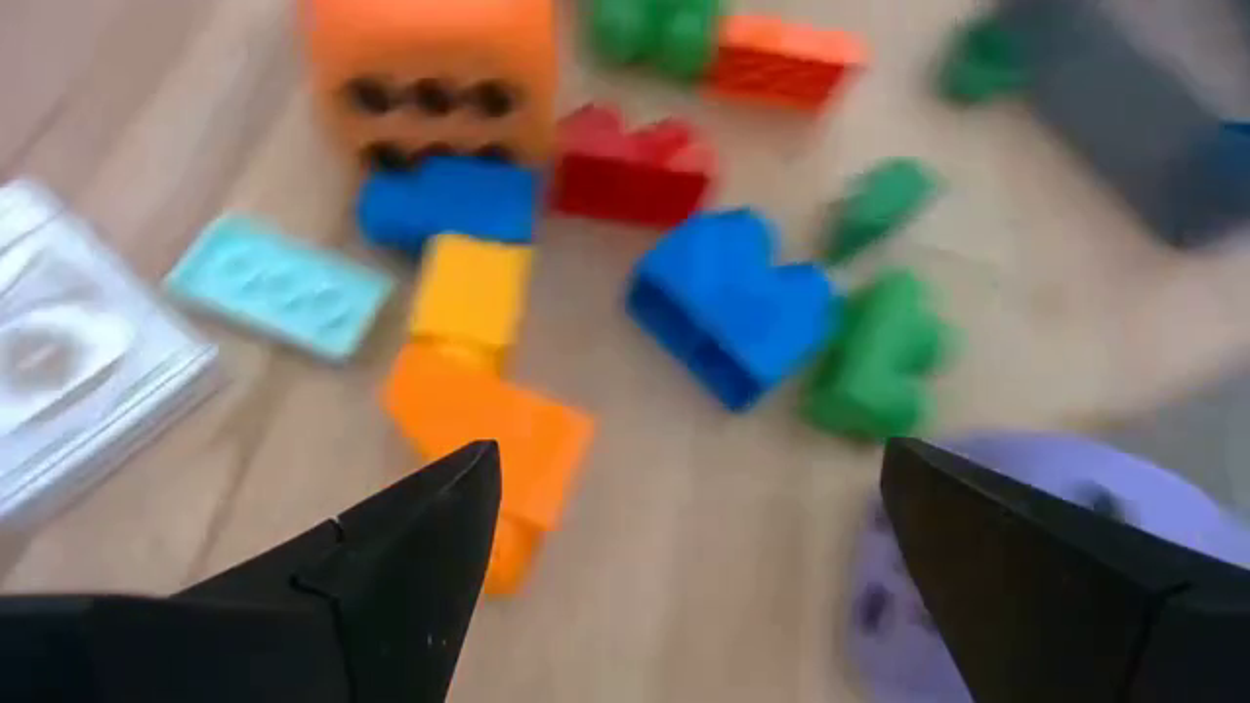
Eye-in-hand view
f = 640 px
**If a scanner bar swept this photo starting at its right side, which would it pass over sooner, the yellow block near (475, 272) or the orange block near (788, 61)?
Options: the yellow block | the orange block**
the orange block

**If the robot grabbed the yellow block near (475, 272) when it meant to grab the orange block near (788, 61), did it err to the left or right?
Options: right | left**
left

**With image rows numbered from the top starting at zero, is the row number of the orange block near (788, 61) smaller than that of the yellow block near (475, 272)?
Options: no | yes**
yes

